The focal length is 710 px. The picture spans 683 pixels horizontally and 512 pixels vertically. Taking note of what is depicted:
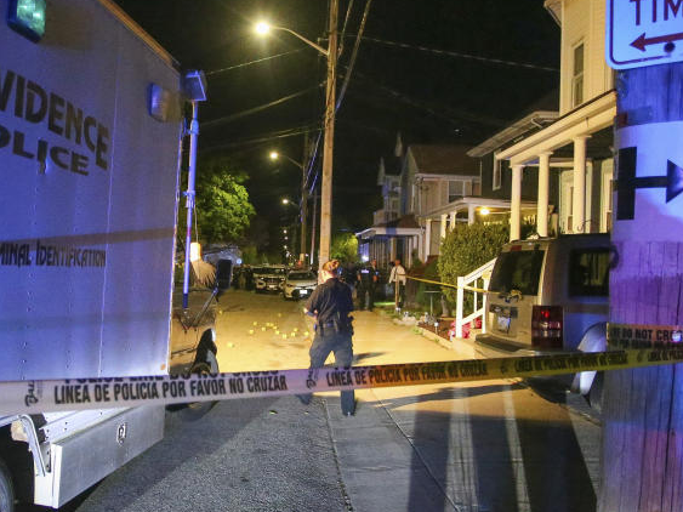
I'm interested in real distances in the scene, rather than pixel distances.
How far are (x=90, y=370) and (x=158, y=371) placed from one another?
4.38ft

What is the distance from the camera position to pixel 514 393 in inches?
361

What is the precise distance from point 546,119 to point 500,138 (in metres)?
3.20

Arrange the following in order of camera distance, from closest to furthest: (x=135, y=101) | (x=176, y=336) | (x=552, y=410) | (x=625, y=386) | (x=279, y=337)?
1. (x=625, y=386)
2. (x=135, y=101)
3. (x=176, y=336)
4. (x=552, y=410)
5. (x=279, y=337)

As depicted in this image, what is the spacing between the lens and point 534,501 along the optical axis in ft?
17.2

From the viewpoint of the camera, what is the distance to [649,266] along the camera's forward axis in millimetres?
2202

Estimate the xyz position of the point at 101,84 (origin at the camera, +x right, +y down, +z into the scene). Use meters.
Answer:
(-1.51, -1.08, 4.38)

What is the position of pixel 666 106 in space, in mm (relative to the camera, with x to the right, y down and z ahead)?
(972, -449, 2191)

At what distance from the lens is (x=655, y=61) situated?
2.21 meters

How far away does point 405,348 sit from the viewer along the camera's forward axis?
13157 millimetres

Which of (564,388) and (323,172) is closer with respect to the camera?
(564,388)

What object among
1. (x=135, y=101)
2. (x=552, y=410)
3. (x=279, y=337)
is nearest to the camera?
(x=135, y=101)

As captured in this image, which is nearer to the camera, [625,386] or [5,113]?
[625,386]

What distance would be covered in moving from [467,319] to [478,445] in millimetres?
6101

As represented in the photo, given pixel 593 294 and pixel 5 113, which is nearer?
pixel 5 113

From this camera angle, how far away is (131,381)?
2.51 metres

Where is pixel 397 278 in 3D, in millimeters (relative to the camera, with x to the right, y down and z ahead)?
(1620, 662, 21017)

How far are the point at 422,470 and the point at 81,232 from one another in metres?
3.50

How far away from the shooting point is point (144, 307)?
17.6 ft

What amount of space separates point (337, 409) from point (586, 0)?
12539mm

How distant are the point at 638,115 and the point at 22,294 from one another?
292 cm

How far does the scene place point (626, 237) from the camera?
226 centimetres

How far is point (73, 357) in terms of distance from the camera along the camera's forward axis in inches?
164
